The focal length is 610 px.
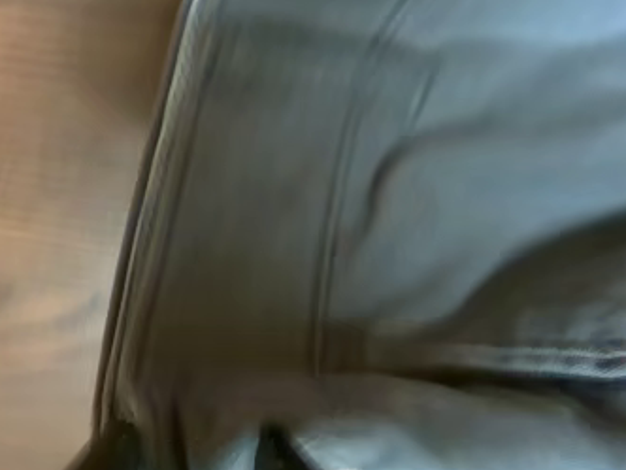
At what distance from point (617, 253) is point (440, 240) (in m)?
0.046

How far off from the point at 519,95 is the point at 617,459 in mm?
108

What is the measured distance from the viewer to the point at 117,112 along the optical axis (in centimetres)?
15.4

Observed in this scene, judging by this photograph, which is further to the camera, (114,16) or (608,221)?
(608,221)

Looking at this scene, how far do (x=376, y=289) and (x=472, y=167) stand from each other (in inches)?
1.69

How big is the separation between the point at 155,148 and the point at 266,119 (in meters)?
0.030

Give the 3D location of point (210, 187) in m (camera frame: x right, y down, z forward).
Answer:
(-0.029, -0.013, 0.167)

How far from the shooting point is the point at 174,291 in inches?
6.86

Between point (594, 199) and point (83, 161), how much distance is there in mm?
136

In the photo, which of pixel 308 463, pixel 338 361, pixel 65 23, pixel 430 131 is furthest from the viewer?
pixel 338 361

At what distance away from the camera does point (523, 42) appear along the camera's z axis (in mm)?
153

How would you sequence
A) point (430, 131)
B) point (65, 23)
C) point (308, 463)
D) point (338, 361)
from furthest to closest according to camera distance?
point (338, 361)
point (430, 131)
point (65, 23)
point (308, 463)

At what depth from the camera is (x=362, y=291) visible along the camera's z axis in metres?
0.183

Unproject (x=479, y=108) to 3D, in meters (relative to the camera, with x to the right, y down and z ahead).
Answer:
(0.040, -0.031, 0.162)

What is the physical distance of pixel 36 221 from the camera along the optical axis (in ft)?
0.550

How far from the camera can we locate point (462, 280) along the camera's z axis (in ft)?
0.599

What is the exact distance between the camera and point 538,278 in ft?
0.599

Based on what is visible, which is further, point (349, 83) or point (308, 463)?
point (349, 83)

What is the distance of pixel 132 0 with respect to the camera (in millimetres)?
141

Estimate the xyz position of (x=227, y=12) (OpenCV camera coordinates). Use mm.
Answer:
(-21, -53, 145)

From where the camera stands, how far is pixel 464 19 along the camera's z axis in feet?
0.493

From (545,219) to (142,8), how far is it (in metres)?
0.119

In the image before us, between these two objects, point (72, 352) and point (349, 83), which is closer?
point (349, 83)
